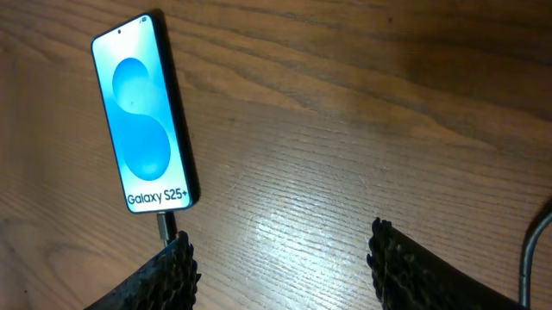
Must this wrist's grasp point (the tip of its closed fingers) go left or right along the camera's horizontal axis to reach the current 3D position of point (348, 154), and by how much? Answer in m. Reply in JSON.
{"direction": "right", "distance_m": 0.048}

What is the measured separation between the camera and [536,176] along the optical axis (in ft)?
0.481

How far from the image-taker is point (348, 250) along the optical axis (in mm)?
187

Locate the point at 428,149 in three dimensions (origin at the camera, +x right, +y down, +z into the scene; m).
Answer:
(0.091, -0.003, 0.163)

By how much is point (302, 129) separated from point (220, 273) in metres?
0.135

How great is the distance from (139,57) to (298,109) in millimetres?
133

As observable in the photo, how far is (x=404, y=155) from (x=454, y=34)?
71 millimetres

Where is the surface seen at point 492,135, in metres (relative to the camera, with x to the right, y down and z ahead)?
(0.120, -0.010, 0.151)

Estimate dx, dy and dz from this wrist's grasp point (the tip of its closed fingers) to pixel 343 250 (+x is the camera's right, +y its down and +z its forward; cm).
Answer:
(4.7, 3.0, 9.3)

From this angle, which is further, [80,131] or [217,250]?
[80,131]

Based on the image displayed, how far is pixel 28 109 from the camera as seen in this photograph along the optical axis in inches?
11.37

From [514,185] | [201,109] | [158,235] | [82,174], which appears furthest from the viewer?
[82,174]

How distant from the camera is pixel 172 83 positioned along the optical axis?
0.220 meters

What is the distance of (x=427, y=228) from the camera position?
168 mm

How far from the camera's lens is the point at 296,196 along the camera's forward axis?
0.196 meters

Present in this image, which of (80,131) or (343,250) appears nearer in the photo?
(343,250)

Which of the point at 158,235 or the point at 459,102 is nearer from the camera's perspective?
the point at 459,102

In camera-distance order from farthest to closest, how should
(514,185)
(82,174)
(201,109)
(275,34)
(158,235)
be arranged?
(82,174) > (158,235) > (201,109) > (275,34) > (514,185)

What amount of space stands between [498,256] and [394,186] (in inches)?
2.62

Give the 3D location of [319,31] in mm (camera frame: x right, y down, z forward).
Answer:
(29, -78, 176)

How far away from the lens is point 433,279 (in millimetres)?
63

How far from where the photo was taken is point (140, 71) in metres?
0.218

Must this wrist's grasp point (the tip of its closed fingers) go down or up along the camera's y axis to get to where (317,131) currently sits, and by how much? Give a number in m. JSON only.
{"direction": "up", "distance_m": 0.050}

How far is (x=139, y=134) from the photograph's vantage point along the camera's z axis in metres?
0.228

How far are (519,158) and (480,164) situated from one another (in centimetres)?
1.8

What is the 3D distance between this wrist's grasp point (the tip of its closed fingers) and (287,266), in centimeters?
12.0

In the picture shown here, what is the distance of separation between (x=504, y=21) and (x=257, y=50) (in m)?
0.139
